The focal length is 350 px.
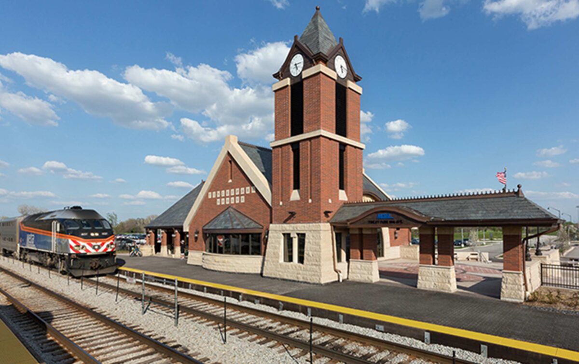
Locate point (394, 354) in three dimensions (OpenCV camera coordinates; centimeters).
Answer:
(275, 451, 928)

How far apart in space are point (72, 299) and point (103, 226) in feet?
25.2

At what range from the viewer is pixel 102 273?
2262 cm

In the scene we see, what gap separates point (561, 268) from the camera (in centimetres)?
1719

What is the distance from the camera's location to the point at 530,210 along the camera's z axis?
14234 mm

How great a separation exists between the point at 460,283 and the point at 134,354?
16376 mm

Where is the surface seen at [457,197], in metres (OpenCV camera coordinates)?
(8.27, 0.76, 17.45)

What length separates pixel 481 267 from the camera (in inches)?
1022

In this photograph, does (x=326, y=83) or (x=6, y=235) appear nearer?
(x=326, y=83)

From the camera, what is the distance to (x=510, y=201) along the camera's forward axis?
50.6 feet

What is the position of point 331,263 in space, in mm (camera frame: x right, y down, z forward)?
(2371, 4607, 19922)

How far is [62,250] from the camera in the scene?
21.8 meters

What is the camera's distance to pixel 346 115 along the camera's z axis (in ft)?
74.2

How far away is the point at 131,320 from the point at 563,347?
13.2 metres

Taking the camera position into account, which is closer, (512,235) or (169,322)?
(169,322)

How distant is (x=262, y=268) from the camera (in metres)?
22.9

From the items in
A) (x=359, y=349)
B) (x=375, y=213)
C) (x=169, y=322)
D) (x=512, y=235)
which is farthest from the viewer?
(x=375, y=213)

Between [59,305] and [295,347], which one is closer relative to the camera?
[295,347]

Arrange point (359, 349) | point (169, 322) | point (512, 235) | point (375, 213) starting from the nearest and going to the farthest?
point (359, 349)
point (169, 322)
point (512, 235)
point (375, 213)

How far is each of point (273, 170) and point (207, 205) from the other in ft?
29.6

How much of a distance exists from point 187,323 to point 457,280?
15175mm

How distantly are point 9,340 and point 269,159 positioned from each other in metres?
23.4

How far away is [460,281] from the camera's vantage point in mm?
19688
